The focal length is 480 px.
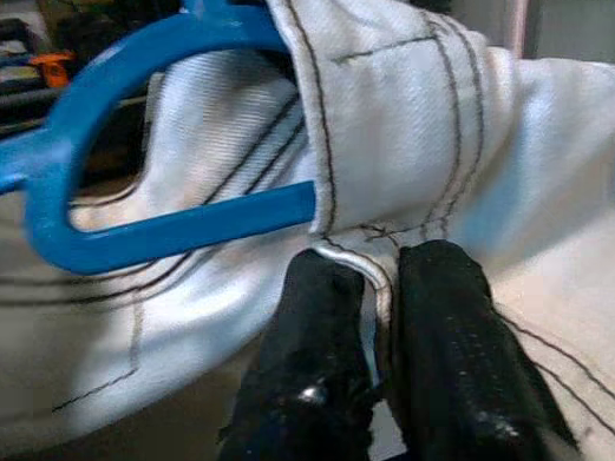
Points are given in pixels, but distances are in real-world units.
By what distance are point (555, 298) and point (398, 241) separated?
0.043 m

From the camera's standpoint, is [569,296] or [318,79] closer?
[318,79]

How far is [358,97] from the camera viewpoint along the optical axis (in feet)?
0.271

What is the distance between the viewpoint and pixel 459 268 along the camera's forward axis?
7.8cm

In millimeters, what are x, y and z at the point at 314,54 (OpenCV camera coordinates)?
(1, -30, 79)

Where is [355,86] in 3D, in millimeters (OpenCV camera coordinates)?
(9, -25, 82)

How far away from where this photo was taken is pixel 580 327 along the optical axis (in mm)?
105

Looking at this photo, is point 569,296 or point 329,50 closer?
point 329,50

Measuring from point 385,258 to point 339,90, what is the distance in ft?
0.100

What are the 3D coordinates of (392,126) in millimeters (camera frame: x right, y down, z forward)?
(16, -19, 86)

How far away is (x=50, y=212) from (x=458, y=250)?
0.071 meters

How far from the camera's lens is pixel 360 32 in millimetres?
84

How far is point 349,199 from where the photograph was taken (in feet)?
0.292

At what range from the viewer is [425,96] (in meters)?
0.089

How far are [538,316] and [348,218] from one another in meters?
0.053

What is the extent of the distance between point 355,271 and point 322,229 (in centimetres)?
1.3

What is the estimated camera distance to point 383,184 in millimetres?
90

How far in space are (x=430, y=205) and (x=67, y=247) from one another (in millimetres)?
70

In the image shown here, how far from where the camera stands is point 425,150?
92 millimetres

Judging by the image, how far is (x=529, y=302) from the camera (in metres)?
0.110
